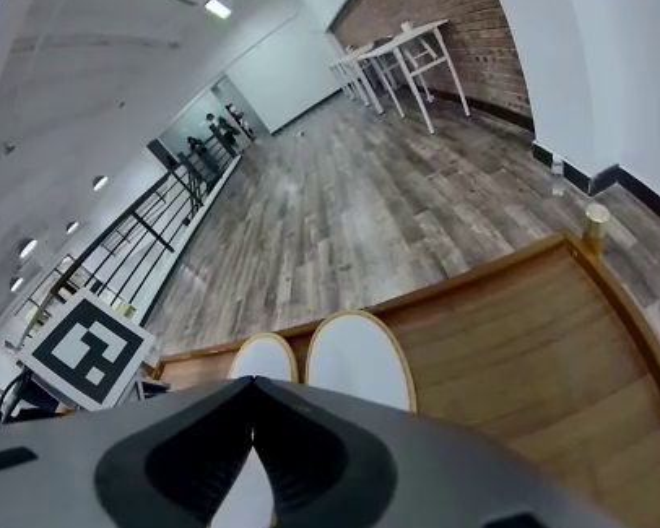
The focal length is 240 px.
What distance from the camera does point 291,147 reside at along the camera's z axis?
153.73 inches

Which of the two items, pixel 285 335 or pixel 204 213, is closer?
pixel 285 335

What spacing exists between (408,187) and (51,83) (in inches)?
179.58

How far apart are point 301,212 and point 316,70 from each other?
4.215 meters

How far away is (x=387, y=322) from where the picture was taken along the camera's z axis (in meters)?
0.276

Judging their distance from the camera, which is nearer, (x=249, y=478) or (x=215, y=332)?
(x=249, y=478)

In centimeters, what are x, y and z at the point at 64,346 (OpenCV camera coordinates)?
(-14.7, 5.1, 8.4)

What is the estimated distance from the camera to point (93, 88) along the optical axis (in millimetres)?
2353

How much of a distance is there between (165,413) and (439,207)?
1.472 m

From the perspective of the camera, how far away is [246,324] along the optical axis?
1.416 metres

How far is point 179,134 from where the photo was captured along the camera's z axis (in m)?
4.400

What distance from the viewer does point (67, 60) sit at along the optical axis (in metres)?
1.454

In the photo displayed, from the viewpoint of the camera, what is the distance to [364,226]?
1.531 m

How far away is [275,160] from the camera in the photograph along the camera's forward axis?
12.646 ft

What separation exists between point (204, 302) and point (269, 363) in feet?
5.927

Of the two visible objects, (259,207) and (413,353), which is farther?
(259,207)

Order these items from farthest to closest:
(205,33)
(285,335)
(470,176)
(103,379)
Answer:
1. (205,33)
2. (470,176)
3. (285,335)
4. (103,379)

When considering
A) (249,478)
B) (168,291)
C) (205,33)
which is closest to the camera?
(249,478)

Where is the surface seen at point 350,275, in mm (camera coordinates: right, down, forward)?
(107, 59, 1316)

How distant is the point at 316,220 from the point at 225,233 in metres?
1.377

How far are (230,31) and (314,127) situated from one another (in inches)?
113.88

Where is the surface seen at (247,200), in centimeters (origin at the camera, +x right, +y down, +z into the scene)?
(-105.9, -85.4, 307.9)

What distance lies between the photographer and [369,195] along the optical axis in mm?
1733
